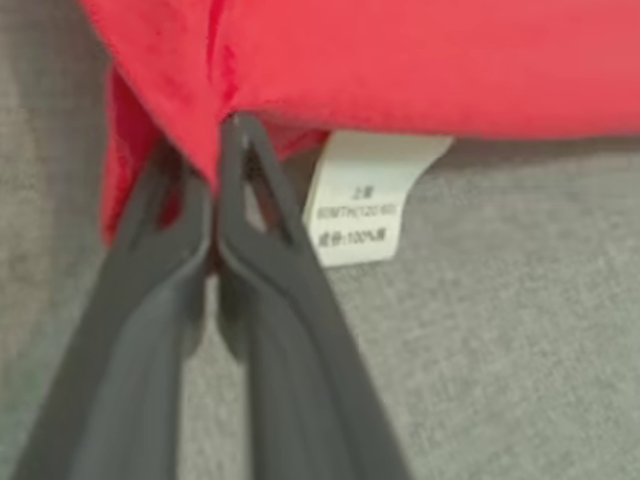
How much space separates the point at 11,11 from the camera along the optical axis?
0.12m

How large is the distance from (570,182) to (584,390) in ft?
0.18

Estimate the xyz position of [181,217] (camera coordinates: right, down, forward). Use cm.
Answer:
(-1.6, -0.2, 8.7)

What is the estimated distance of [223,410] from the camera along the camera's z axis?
0.12m

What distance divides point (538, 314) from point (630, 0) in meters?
0.12

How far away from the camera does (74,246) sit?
0.12 m

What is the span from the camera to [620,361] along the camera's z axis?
20.5cm

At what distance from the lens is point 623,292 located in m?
0.21

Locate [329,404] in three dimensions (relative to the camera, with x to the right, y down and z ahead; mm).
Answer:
(0, 14, 70)

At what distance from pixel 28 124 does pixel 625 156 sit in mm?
184

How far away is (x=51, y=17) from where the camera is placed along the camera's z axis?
0.408 feet

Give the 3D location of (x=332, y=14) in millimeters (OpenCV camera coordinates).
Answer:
(3, -48, 157)

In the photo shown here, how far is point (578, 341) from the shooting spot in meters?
0.20

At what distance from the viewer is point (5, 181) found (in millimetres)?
112

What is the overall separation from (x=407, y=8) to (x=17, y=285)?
111mm

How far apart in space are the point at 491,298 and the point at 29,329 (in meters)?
0.11

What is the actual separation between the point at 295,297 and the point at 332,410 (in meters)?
0.01

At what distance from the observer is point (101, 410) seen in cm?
6.4
